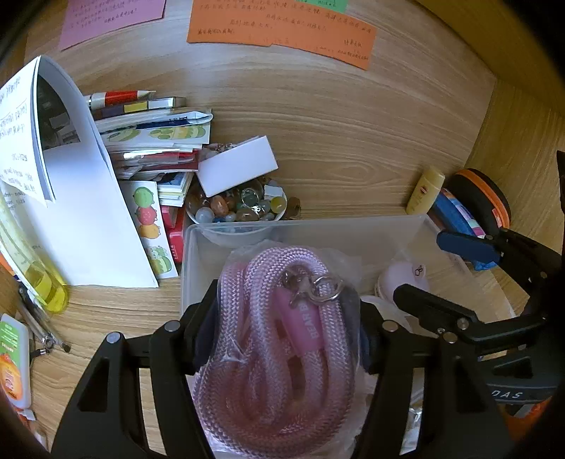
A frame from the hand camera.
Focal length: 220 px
1. the spot at (408, 249) further than 0.61 metres from cam
Return a boolean.
False
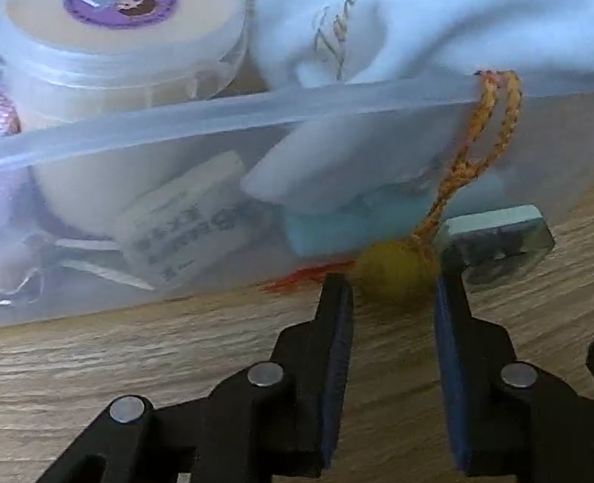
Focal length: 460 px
2. the small square charm at pixel (497, 245) further than 0.06 metres from cam
Return a boolean.
True
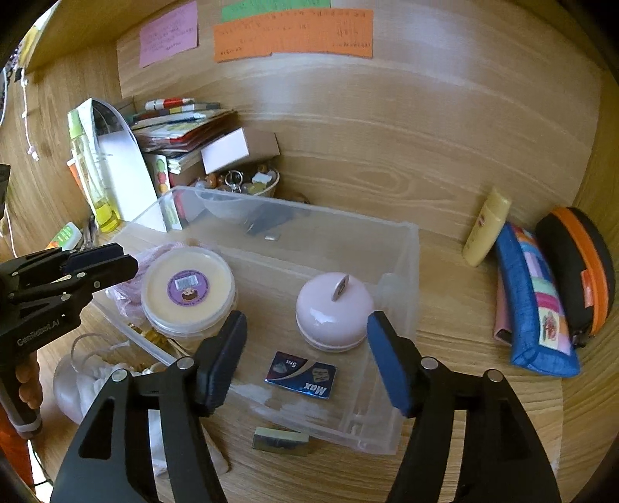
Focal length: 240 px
3. the round lidded tub at pixel (188, 288) further than 0.08 metres from cam
Return a boolean.
True
